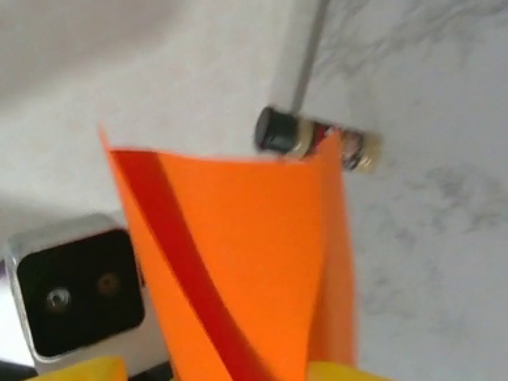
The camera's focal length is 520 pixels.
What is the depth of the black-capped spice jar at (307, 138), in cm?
45.8
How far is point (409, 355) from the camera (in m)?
0.359
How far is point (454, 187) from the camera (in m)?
0.352
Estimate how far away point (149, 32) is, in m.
0.661
